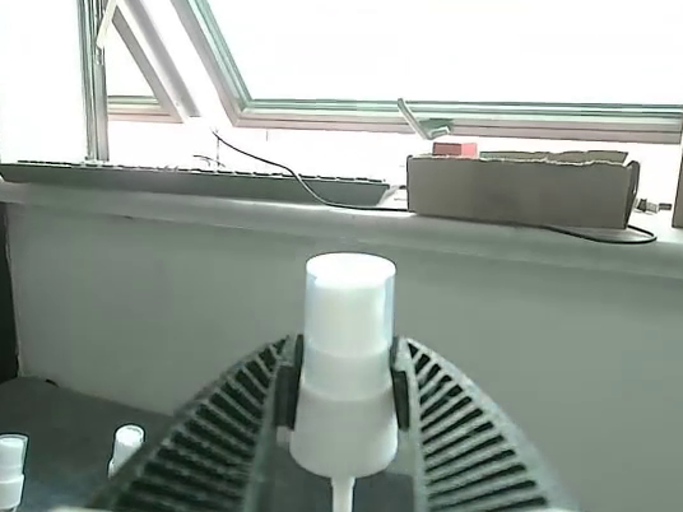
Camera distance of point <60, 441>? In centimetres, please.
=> 64.6 cm
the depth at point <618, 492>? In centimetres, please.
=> 49.6 cm
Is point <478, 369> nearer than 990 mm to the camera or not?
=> yes
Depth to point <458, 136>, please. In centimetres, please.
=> 89.5 cm
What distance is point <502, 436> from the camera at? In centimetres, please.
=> 9.3 cm
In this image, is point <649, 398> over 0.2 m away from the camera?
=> yes
